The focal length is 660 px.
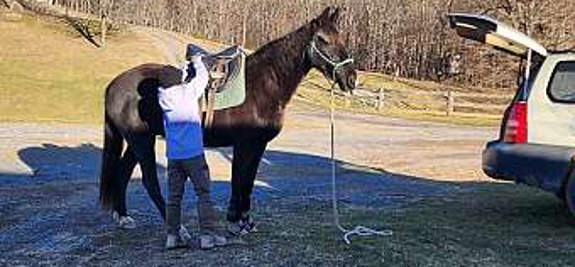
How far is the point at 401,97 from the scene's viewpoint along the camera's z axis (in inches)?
1327

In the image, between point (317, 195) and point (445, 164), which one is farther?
point (445, 164)

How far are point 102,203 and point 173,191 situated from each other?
4.73ft

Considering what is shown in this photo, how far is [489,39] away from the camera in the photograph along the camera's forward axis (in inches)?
270

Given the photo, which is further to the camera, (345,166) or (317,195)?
(345,166)

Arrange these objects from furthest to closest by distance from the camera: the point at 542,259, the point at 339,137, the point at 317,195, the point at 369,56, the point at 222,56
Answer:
the point at 369,56, the point at 339,137, the point at 317,195, the point at 222,56, the point at 542,259

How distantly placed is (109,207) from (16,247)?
43.2 inches

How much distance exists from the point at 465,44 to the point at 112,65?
2090 cm

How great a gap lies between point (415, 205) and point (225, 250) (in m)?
3.14

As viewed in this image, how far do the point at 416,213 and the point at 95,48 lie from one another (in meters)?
36.7

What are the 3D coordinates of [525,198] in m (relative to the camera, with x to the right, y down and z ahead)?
(3.03, 0.83, 8.41)

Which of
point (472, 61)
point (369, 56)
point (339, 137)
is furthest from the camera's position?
point (369, 56)

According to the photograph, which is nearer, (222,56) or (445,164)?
(222,56)

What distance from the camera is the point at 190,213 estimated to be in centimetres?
710

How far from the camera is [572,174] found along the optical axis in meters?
6.19

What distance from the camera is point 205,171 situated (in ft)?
18.0

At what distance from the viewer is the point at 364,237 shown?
5727 mm

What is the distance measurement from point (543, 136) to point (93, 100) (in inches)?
868

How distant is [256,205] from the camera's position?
7.63 metres

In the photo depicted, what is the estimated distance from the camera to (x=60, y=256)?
17.3 ft

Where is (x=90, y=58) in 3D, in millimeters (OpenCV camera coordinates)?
(-11057, -4232, 36829)

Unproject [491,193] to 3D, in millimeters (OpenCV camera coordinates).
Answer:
(2770, 813, 8953)

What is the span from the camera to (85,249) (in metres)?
5.50
